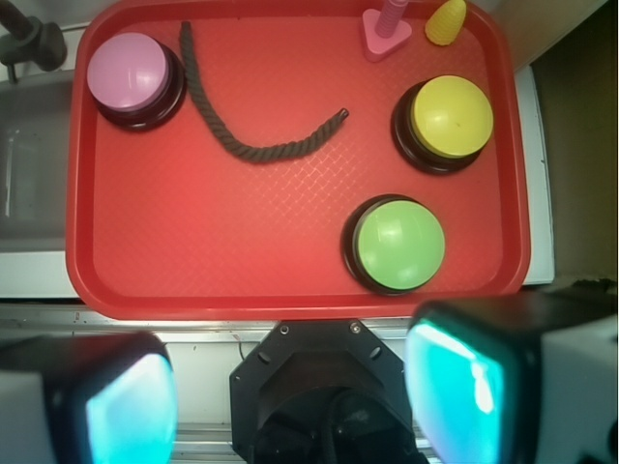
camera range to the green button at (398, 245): 25.0 cm
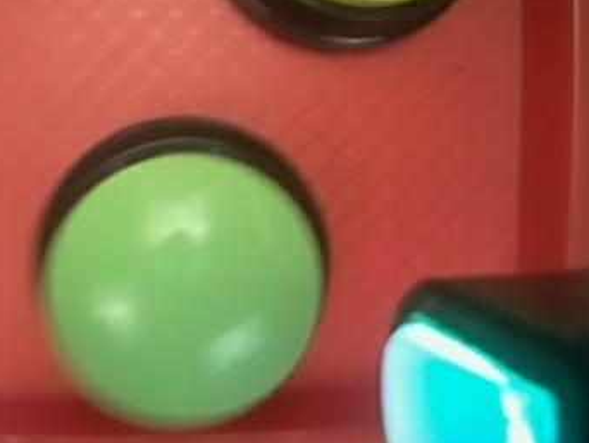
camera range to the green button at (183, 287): 14.1 cm
